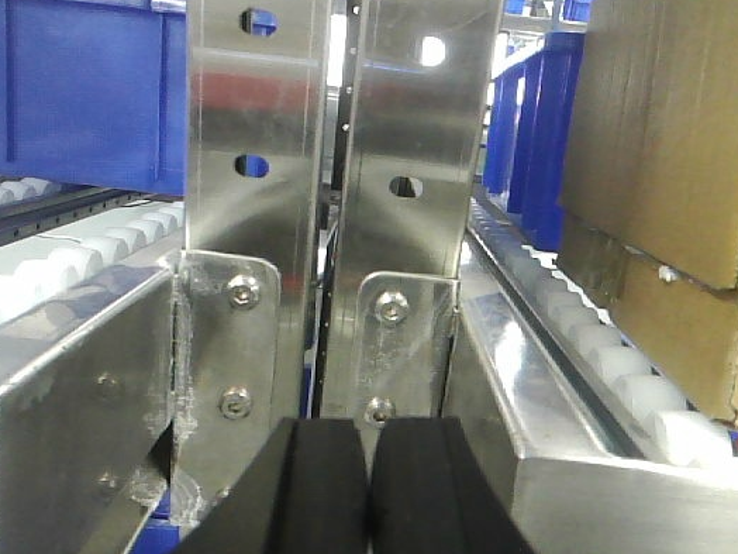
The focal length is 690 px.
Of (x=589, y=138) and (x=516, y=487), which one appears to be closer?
(x=516, y=487)

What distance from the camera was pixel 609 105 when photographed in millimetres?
449

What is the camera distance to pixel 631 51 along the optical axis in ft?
1.350

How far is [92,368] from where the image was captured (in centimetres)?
19.4

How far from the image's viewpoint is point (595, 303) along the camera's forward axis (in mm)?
455

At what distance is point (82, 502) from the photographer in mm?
201

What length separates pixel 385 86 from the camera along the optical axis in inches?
9.75

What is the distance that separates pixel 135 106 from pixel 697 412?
0.559m

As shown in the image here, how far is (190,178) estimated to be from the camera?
0.821 feet

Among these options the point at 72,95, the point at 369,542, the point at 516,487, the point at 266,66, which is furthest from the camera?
the point at 72,95

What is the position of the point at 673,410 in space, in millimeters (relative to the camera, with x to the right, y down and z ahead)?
(122, 54, 284)

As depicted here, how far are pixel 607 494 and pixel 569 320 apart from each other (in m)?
0.275

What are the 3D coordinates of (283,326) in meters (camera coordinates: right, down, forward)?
(-0.034, 0.019, 0.273)

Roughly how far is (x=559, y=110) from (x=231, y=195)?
0.394 m

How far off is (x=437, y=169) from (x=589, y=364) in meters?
0.153

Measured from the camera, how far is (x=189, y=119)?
251mm

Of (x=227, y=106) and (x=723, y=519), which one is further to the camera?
(x=227, y=106)

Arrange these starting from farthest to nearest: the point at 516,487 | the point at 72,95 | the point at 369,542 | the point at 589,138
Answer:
the point at 72,95 > the point at 589,138 > the point at 516,487 > the point at 369,542

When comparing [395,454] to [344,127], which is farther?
[344,127]

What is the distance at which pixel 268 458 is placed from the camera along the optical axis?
0.325 ft

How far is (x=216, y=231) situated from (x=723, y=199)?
0.199 metres

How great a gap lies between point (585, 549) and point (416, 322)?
0.133 m

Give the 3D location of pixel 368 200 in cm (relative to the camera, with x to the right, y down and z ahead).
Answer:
(0.0, -2.9, 26.1)
